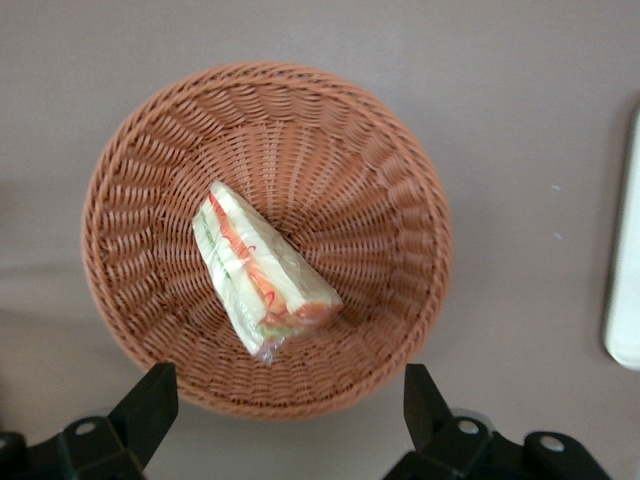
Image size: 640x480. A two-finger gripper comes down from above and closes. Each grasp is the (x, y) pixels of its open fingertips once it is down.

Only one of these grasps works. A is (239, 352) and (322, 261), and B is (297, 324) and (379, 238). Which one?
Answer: A

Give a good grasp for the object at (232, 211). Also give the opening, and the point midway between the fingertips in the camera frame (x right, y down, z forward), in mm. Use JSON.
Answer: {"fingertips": [[222, 336], [301, 246]], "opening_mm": 85, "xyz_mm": [-41, 32, 259]}

